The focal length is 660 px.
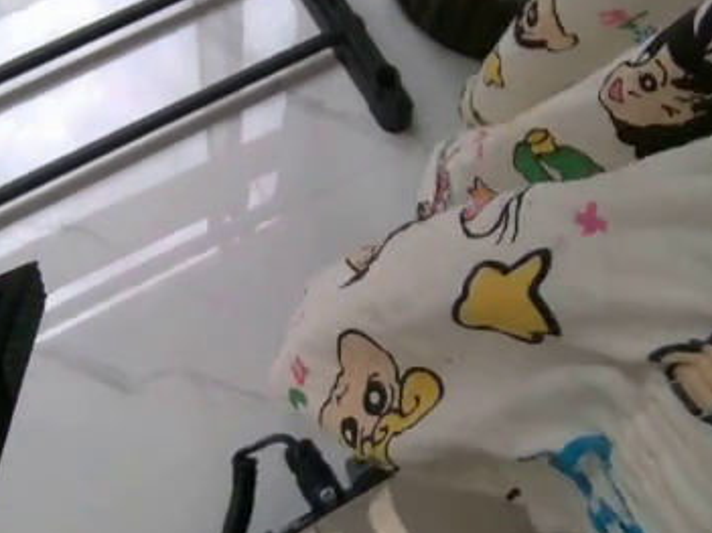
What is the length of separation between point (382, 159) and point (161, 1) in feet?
1.09

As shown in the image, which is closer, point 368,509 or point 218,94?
point 368,509

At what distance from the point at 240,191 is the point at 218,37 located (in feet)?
0.69

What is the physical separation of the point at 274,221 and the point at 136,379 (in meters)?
0.24

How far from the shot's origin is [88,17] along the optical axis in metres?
0.80

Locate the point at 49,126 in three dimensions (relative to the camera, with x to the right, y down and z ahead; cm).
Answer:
(-36.6, -16.9, 74.3)

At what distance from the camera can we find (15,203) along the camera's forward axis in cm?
70.9

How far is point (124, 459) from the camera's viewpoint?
2.136 ft

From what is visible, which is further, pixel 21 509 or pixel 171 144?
pixel 171 144

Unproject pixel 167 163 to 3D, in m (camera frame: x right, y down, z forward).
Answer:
(-0.224, -0.123, 0.759)

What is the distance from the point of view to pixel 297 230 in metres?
0.77

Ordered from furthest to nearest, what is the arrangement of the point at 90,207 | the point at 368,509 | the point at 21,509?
1. the point at 90,207
2. the point at 21,509
3. the point at 368,509

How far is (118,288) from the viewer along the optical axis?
70.4 cm

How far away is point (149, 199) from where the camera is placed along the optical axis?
2.433 ft

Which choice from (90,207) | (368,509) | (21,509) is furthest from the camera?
(90,207)

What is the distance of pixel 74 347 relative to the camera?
675 mm

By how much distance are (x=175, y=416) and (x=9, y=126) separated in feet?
1.32

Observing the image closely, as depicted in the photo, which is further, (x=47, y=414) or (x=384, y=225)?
(x=384, y=225)

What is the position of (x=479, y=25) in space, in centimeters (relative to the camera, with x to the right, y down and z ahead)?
(13.2, -26.9, 78.3)

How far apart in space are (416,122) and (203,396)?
418mm

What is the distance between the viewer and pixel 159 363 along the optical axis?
2.258 ft

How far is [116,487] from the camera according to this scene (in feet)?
2.10

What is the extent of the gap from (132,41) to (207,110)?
0.13m
